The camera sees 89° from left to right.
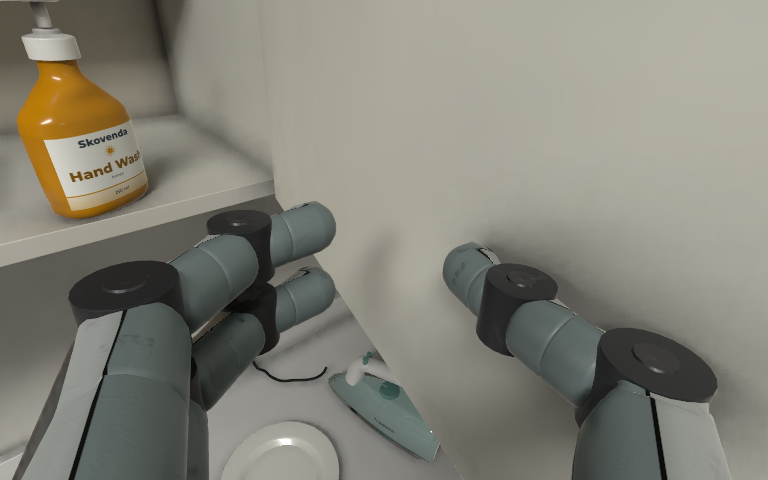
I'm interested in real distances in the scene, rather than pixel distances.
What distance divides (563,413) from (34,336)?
0.78m

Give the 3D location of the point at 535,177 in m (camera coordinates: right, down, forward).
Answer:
(0.041, -0.017, 0.108)

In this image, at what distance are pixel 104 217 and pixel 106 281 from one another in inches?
12.48

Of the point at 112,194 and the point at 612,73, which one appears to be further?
the point at 112,194

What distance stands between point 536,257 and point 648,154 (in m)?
0.04

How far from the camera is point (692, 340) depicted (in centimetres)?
8.1

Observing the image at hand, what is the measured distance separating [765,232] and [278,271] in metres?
0.88

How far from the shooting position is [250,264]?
0.10 metres

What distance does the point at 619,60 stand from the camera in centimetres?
8.3

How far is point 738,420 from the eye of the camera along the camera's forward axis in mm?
77

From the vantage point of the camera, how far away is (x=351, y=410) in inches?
33.14

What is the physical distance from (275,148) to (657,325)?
339 mm

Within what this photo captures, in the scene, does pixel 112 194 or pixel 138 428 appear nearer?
pixel 138 428

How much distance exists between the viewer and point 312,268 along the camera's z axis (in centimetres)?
12.9

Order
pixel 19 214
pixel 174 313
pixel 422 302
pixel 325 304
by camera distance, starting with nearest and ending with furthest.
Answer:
pixel 174 313, pixel 325 304, pixel 422 302, pixel 19 214

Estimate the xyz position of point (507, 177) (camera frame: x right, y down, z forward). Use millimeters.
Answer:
(37, -19, 117)

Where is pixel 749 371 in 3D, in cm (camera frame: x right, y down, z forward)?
(6.8, 2.4, 7.4)

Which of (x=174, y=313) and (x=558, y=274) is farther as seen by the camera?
(x=558, y=274)

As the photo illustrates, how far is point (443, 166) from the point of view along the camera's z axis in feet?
0.47

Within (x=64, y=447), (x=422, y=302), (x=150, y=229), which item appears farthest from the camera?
(x=150, y=229)

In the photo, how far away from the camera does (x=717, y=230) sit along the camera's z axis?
0.07 m

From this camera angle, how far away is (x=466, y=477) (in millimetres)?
176
